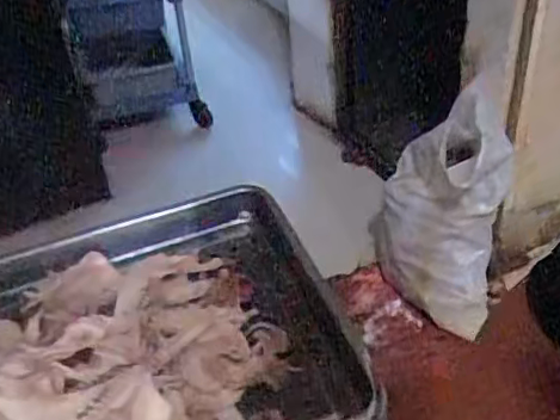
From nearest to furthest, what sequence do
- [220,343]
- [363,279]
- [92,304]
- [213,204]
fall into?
[220,343] → [92,304] → [213,204] → [363,279]

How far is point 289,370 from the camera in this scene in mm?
699

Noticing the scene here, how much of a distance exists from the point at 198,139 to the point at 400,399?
191.0 centimetres

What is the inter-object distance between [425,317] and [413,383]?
3.554ft

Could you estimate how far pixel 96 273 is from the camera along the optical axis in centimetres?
78.9

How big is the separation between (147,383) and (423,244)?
3.617 feet

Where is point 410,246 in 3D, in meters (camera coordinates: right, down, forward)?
(0.321, 0.090, 1.654)

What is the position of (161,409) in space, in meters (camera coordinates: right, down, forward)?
(-0.108, 0.183, 0.623)

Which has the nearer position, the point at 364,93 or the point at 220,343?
the point at 220,343

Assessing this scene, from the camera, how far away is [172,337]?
0.688 meters

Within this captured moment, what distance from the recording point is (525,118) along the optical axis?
158.4 centimetres

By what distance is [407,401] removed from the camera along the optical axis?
620 millimetres

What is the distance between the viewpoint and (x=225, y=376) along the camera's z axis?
0.650 metres

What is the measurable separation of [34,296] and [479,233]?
115.2cm

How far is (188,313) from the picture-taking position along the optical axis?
0.726m

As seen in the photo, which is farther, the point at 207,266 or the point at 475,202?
the point at 475,202

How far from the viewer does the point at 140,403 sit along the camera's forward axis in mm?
616

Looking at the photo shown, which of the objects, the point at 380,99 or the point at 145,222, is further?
the point at 380,99

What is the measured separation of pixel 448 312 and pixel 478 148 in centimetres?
46.6

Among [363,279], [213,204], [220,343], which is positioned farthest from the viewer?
[363,279]

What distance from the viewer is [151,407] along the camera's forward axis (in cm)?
61.8

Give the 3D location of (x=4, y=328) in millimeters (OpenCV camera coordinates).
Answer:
(-304, 131, 763)

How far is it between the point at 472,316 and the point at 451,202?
13.82 inches
